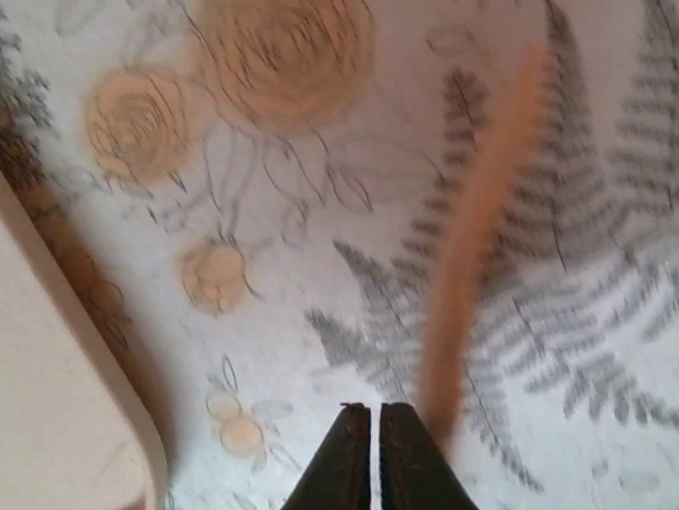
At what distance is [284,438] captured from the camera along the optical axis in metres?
0.136

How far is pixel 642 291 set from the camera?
10.8cm

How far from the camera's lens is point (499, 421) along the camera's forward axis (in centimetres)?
12.2

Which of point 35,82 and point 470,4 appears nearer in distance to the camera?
point 470,4

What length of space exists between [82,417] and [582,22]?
0.513ft

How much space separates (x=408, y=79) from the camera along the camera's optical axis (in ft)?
0.356

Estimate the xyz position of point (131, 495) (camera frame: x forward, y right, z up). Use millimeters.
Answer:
(148, -59, -68)

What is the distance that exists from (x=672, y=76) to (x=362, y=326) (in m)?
0.083

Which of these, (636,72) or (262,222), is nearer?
(636,72)

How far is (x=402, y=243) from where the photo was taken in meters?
0.117

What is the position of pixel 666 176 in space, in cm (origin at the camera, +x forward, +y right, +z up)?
(10.2, 6.7, 1.6)

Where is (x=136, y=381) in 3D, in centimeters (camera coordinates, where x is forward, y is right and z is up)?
(14.2, -5.4, -3.4)

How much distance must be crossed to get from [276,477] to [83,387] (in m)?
0.058

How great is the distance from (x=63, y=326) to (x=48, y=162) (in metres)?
0.041

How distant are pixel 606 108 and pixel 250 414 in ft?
0.362

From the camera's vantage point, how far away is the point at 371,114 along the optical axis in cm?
11.2

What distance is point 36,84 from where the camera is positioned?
127 millimetres

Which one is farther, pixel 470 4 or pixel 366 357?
pixel 366 357

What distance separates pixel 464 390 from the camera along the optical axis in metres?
0.122

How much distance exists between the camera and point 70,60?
0.124m

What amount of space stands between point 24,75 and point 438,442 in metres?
0.134
